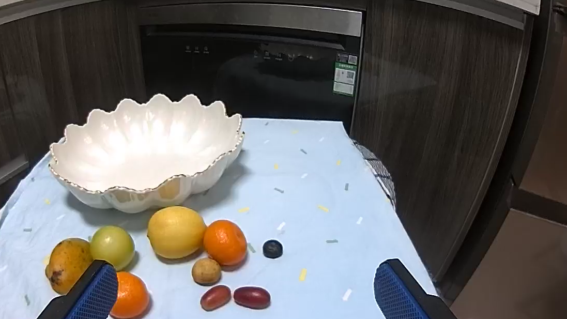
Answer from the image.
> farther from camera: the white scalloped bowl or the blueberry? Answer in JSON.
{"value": "white scalloped bowl"}
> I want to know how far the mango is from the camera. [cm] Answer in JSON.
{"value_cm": 25.7}
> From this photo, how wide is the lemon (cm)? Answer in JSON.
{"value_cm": 5.8}
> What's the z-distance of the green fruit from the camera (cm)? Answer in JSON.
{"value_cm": 28.6}
